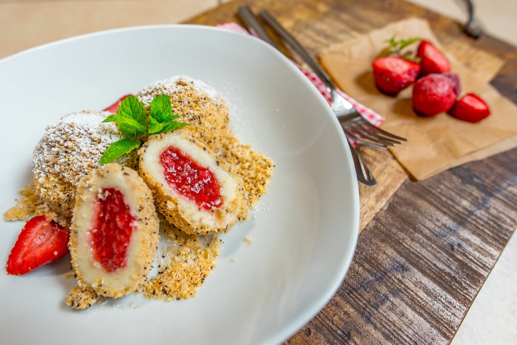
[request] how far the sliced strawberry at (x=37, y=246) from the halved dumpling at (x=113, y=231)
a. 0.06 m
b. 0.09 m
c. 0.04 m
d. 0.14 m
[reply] c
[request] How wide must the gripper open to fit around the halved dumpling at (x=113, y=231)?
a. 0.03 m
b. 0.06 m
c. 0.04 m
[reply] c
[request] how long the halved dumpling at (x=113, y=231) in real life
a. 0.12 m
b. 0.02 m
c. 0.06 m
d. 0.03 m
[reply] c
